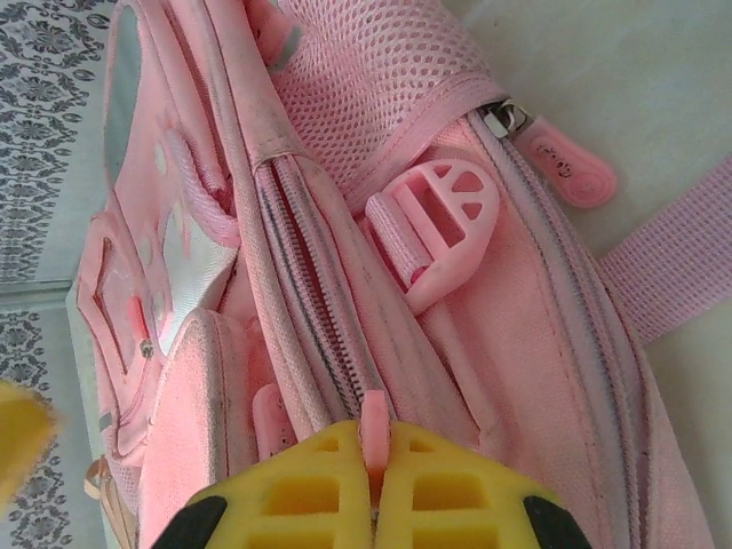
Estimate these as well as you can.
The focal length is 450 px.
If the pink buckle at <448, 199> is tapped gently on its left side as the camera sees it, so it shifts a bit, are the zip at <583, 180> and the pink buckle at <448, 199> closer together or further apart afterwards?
closer together
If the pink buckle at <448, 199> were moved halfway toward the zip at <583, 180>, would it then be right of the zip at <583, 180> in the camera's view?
no
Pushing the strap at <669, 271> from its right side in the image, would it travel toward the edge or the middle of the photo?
the middle
